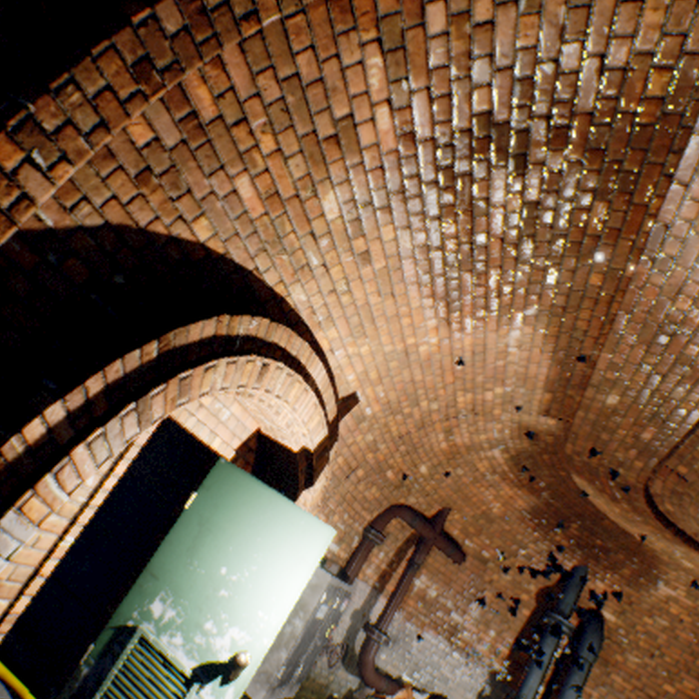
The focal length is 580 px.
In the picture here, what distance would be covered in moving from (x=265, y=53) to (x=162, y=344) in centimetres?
132

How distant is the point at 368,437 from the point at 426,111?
3848mm

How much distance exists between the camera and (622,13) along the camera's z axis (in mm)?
2348

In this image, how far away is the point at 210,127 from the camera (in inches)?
93.5

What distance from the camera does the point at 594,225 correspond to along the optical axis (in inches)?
138

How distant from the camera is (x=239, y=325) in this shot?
10.1ft

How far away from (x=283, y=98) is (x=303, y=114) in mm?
139

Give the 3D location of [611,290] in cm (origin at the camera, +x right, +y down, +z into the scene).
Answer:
(174, -41, 403)

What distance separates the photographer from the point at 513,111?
9.24 ft

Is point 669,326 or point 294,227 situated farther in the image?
point 669,326

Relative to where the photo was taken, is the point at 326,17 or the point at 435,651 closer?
the point at 326,17

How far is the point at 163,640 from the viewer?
13.0ft

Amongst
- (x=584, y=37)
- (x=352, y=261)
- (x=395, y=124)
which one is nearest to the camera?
(x=584, y=37)

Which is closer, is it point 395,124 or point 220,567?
point 395,124

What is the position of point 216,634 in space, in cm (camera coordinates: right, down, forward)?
(-91, 190, 390)

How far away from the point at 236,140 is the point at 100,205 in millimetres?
656

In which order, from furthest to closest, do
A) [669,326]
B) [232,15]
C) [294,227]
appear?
[669,326] > [294,227] > [232,15]

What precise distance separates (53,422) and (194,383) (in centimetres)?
74

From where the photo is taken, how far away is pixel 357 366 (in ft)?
15.5

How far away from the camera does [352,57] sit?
7.93ft

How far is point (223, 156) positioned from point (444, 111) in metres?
1.09

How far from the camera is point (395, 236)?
11.6 ft

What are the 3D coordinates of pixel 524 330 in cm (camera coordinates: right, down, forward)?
(138, -17, 476)
